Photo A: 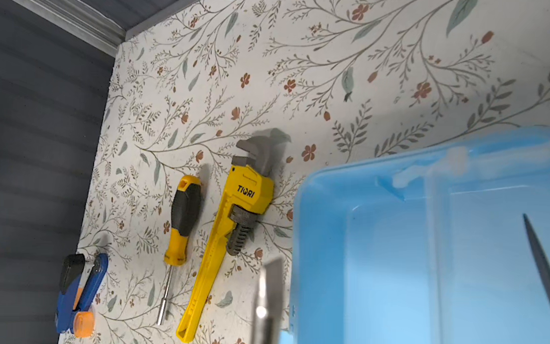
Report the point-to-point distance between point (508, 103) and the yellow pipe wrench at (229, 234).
260mm
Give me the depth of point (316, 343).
238mm
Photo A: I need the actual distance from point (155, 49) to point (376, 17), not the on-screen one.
404mm
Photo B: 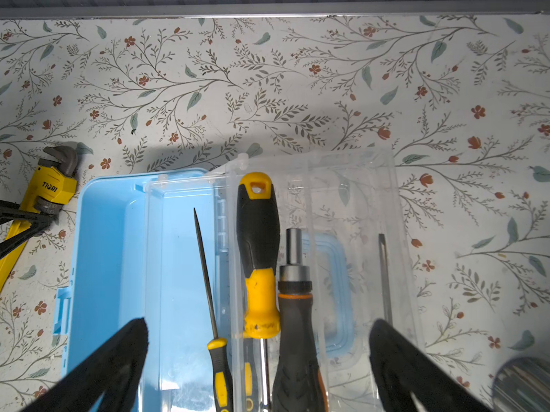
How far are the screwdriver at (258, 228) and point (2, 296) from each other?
407mm
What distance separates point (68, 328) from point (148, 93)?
301mm
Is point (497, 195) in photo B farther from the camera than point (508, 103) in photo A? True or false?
True
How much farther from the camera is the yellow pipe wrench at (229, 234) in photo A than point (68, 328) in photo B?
148mm
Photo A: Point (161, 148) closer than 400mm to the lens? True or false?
False
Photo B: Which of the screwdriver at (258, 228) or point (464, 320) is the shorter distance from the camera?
The screwdriver at (258, 228)
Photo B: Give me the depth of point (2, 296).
296mm
